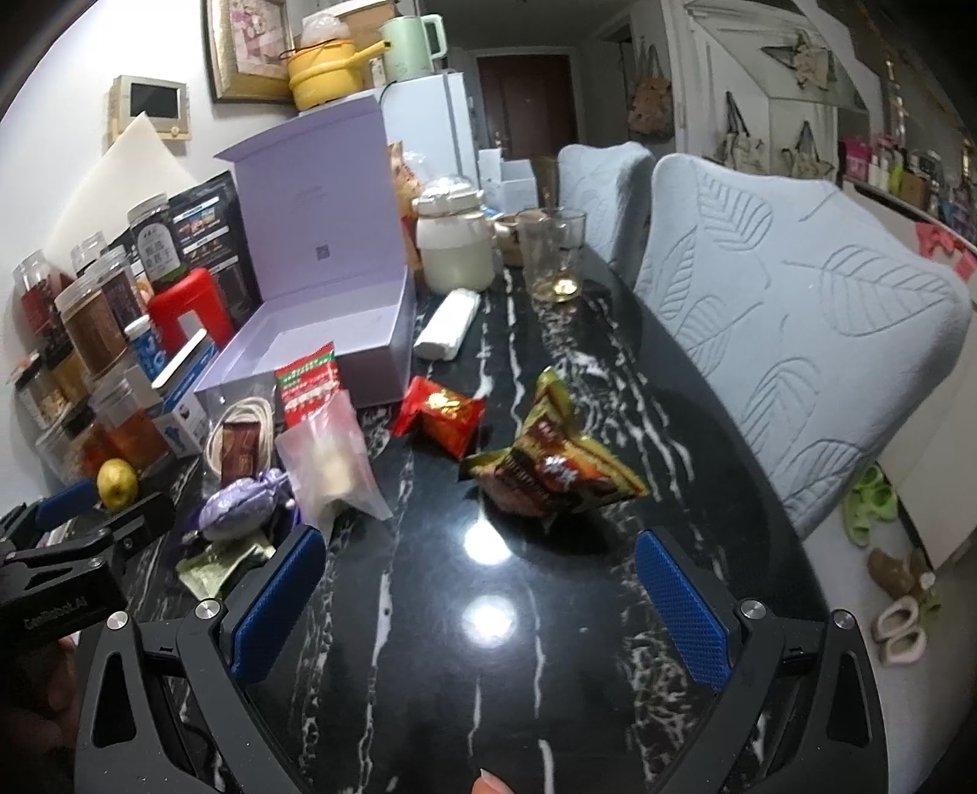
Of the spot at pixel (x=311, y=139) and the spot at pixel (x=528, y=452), the spot at pixel (x=528, y=452) is lower.
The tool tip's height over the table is 8.8 cm.
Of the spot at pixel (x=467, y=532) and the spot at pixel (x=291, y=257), the spot at pixel (x=291, y=257) is higher.
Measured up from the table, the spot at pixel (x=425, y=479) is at 0.0 cm.
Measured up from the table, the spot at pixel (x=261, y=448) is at 2.7 cm.
